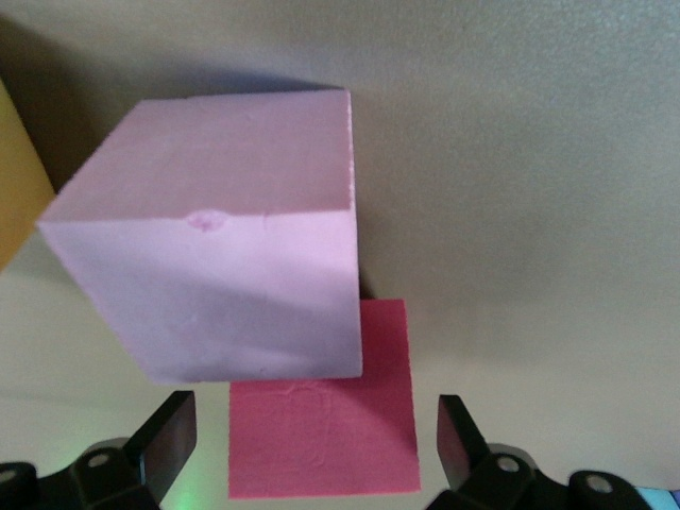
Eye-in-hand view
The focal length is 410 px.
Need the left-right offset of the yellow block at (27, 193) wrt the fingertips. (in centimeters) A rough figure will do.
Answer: 9 centimeters left to line up with the yellow block at (27, 193).
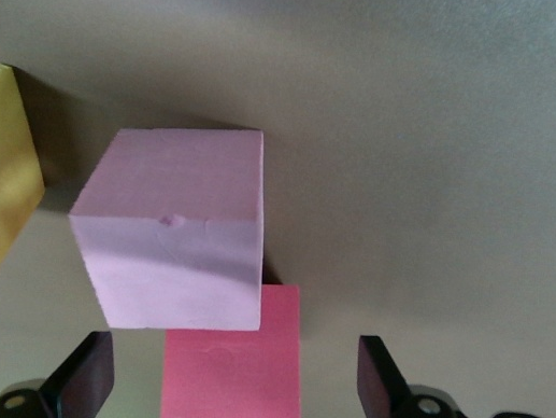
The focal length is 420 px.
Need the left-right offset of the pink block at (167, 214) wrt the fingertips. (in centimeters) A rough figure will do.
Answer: 2 centimeters left to line up with the pink block at (167, 214).
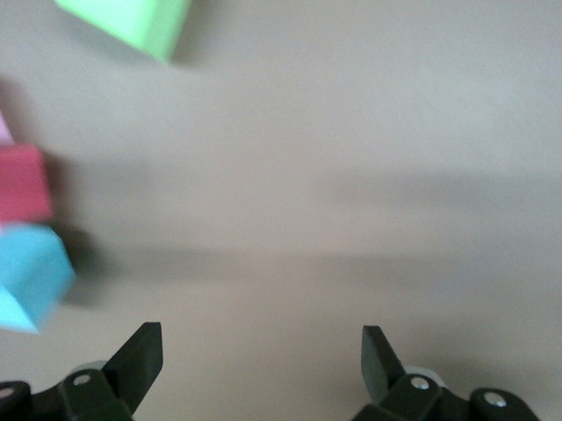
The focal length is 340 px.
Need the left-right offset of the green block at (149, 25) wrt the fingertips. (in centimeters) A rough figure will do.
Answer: 8 centimeters left to line up with the green block at (149, 25).
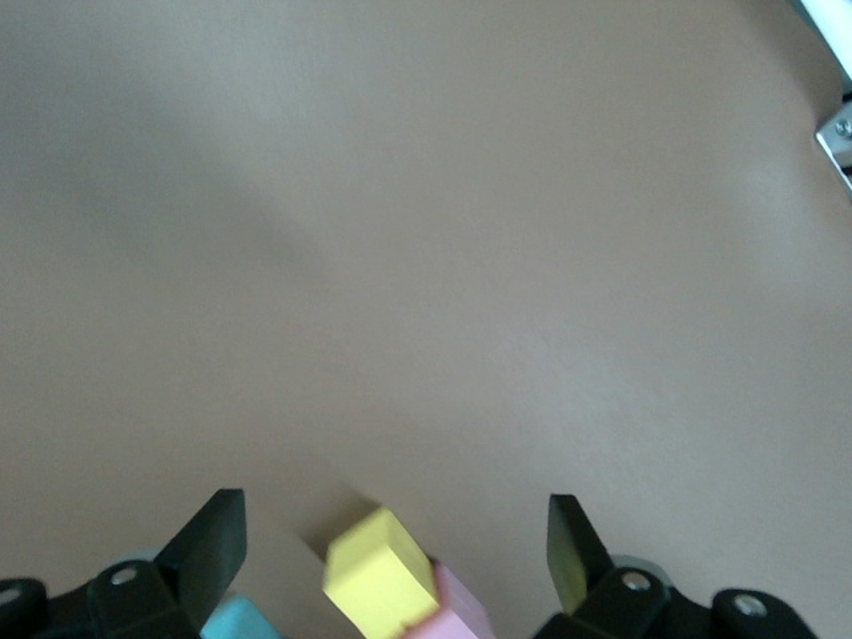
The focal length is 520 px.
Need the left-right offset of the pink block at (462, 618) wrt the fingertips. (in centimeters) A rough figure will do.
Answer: 3 centimeters right to line up with the pink block at (462, 618).
